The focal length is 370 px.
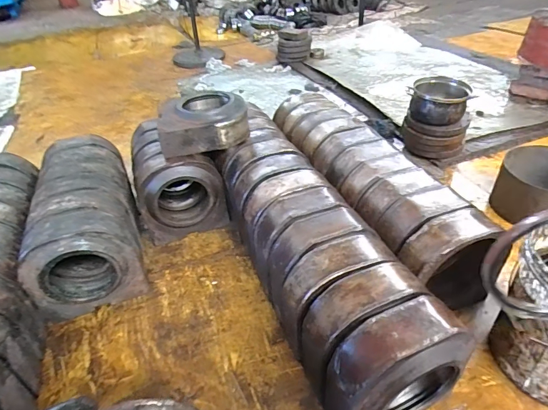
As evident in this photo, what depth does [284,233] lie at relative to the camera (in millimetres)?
935

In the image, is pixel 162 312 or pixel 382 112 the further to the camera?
pixel 382 112

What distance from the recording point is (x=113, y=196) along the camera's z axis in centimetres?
117.1

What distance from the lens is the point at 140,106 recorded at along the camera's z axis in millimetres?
2565

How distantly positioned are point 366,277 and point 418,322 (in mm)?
134

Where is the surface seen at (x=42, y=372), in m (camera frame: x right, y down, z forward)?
(-0.588, 0.426, 0.940)

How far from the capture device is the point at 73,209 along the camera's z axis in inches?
41.12

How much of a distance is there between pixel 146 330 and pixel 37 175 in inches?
28.05

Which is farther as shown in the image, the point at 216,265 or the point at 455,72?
the point at 455,72

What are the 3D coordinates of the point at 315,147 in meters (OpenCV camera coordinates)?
(0.147, -0.202, 1.306)

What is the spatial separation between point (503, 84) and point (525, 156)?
1148 mm

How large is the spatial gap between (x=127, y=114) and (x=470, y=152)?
2.089 m

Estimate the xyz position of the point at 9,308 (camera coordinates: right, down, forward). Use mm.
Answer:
(-639, 250, 893)

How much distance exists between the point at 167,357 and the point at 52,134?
1.889 m

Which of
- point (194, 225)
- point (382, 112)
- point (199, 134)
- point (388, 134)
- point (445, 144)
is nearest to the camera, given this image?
point (199, 134)

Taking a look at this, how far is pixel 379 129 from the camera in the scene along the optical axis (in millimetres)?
1881

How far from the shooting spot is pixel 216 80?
2793mm

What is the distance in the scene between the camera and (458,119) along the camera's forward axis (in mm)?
1523

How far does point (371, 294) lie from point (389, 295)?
3.4cm

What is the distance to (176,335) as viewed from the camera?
1024 millimetres

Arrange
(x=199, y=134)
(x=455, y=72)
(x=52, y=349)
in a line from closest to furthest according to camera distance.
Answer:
(x=52, y=349) → (x=199, y=134) → (x=455, y=72)

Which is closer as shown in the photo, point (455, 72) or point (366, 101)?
point (366, 101)

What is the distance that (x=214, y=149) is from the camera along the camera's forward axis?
128.8 centimetres
